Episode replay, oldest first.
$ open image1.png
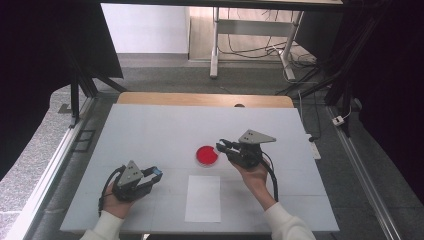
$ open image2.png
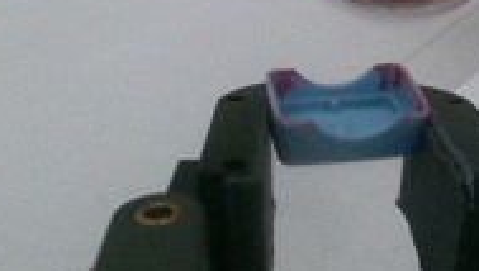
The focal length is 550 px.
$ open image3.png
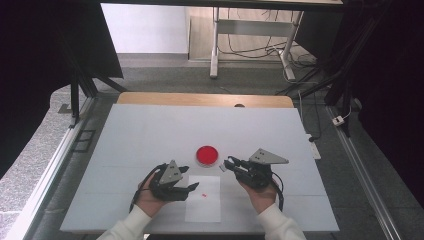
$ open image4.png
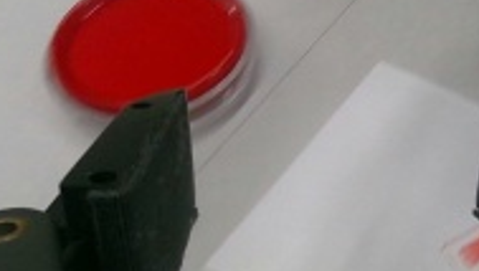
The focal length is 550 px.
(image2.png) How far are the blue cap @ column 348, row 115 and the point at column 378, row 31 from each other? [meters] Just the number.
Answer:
0.161
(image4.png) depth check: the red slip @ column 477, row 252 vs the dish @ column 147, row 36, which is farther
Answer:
dish
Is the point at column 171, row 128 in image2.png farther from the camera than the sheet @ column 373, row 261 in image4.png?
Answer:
Yes.
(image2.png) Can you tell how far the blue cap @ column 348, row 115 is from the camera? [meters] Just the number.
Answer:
0.084
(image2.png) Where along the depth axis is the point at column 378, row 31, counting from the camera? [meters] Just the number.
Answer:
0.234
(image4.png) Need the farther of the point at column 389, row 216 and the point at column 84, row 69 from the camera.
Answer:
point at column 84, row 69
